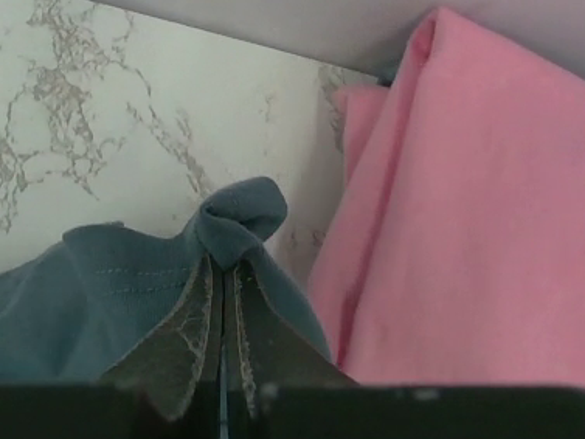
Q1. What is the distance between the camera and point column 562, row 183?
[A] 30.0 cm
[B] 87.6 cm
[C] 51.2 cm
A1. [A]

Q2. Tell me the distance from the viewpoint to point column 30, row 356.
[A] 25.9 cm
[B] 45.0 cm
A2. [A]

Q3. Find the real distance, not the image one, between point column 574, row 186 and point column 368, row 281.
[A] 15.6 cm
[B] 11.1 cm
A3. [B]

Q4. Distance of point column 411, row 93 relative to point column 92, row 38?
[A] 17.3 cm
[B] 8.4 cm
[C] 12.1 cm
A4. [A]

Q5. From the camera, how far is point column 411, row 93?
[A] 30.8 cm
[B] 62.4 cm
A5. [A]

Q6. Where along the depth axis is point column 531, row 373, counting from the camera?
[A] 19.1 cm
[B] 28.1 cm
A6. [B]

